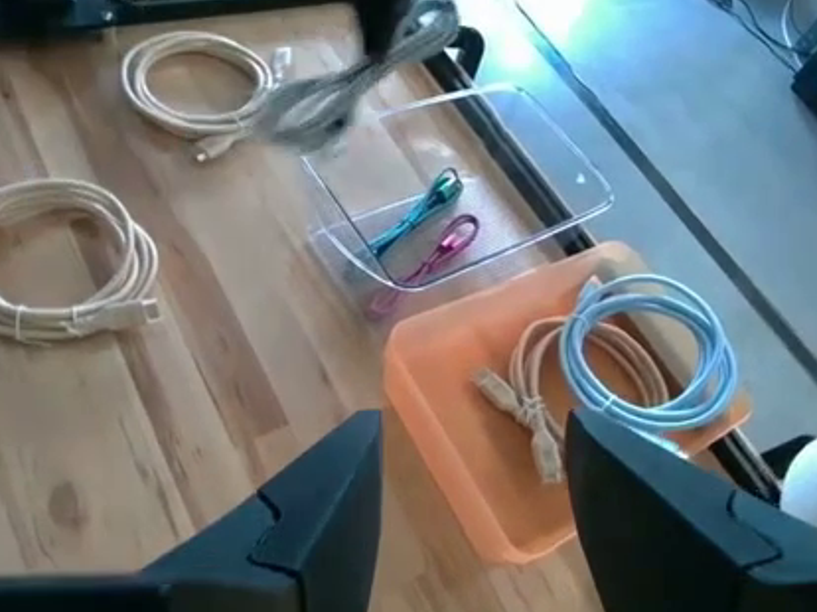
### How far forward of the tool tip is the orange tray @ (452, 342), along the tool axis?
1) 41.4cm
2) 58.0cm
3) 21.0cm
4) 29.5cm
1) 41.4cm

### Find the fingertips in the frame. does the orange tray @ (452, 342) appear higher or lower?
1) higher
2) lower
1) higher

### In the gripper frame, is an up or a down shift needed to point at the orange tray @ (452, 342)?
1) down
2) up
1) down

